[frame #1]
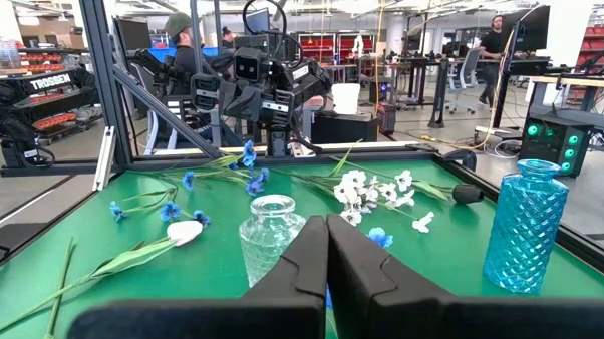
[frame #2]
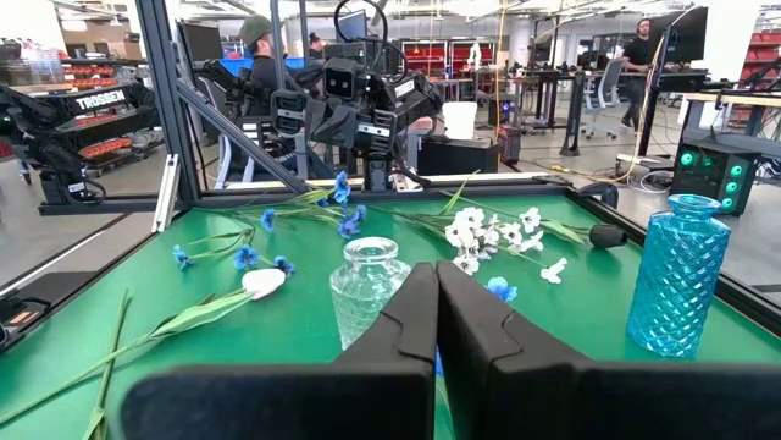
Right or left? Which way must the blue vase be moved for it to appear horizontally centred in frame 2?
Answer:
left
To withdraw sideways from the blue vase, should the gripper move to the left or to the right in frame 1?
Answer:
left
